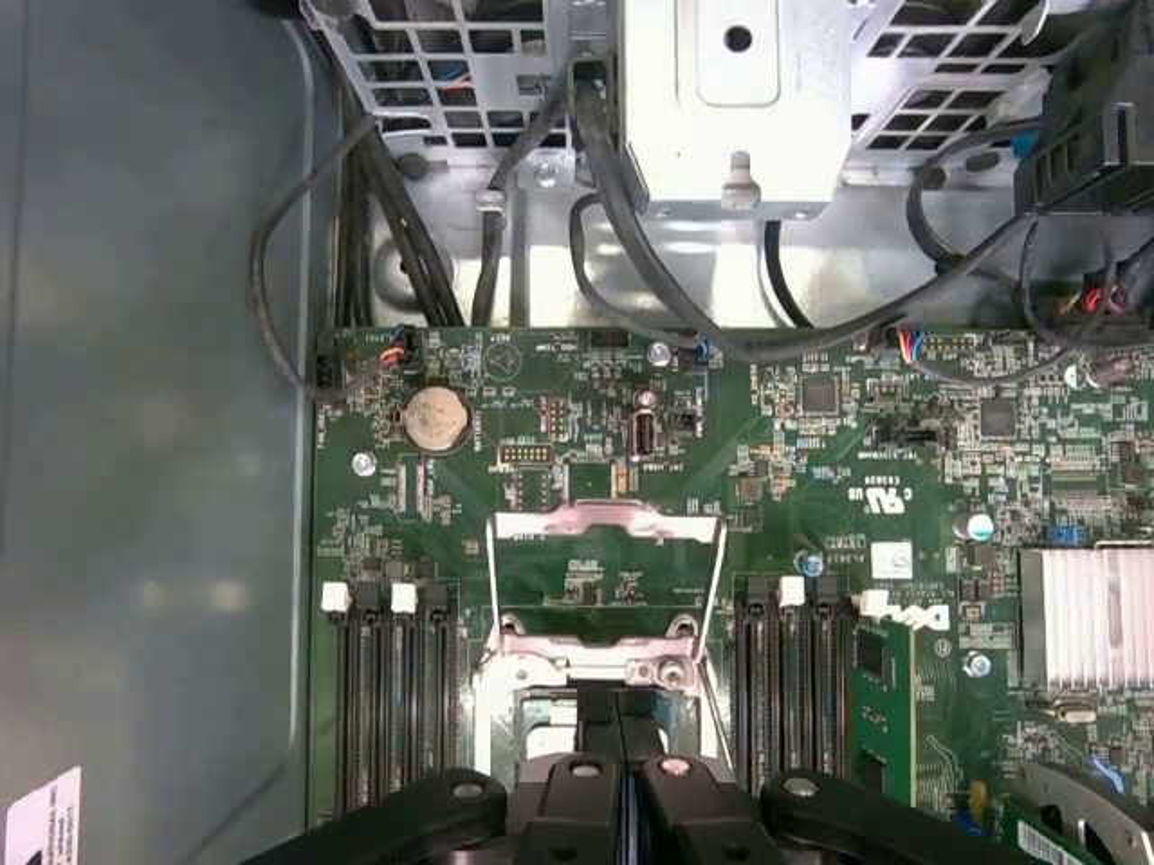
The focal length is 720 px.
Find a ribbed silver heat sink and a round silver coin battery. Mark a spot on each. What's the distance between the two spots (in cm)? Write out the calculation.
Ribbed silver heat sink: at (1086, 619), depth ≈ 21.6 cm
Round silver coin battery: at (435, 420), depth ≈ 22.4 cm
Gap across the image ≈ 20.9 cm
Depth gap = 22.4 − 21.6 = 0.8 cm
Distance = √(gap across the image² + depth gap²) = √(20.9² + 0.8²) = 20.9 cm
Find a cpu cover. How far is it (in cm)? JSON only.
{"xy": [604, 514], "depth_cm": 22.5}
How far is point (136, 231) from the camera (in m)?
0.14
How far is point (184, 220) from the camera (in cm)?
15.8
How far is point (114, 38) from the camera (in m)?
0.13
